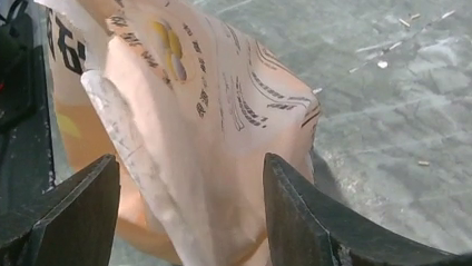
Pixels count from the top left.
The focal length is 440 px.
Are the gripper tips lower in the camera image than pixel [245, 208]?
No.

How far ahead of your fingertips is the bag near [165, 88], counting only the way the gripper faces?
0.9 in.

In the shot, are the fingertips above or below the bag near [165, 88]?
Below.

